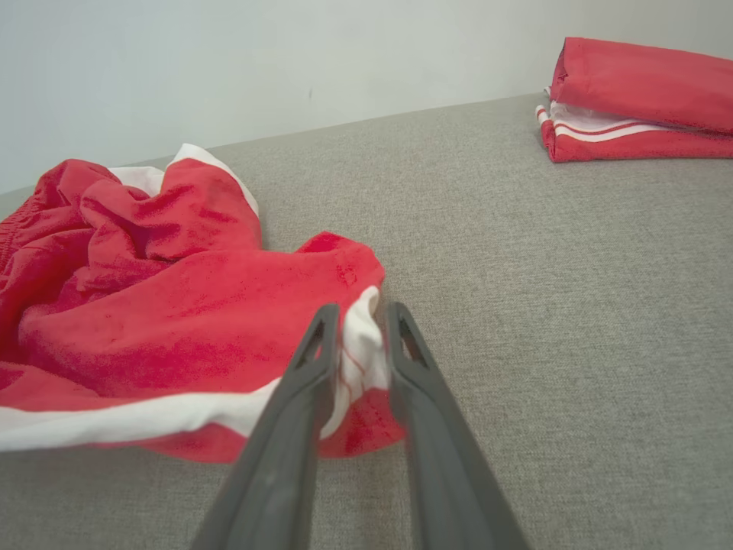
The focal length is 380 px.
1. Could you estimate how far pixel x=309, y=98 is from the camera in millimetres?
Approximately 594 millimeters.
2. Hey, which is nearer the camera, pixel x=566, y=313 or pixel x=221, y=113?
Pixel x=566, y=313.
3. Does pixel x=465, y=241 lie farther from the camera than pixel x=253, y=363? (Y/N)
Y.
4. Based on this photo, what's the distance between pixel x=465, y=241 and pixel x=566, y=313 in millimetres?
Approximately 69 millimeters.
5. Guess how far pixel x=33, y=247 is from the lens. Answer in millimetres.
Approximately 228 millimeters.
